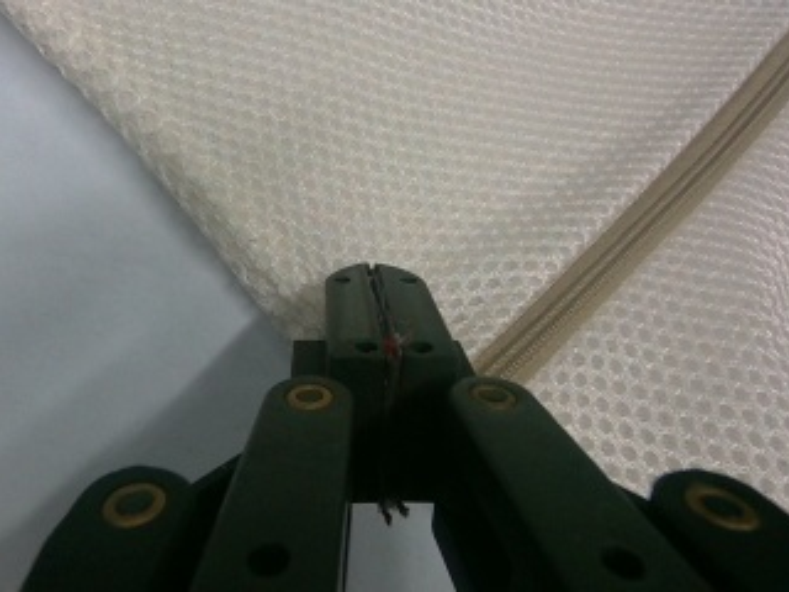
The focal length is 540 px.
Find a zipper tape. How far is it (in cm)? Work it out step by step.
Location: (664, 208)
Endpoints: (656, 179), (690, 211)
Size in the image = √((690 − 656)² + (211 − 179)²) = 47 px
Real size ≈ 1.2 cm
Distance = focal length × real size ÷ size in the image = 540 × 1.2 ÷ 47 = 13.8 cm
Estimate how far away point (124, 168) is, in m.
0.116
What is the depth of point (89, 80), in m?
0.115
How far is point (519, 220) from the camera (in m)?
0.127
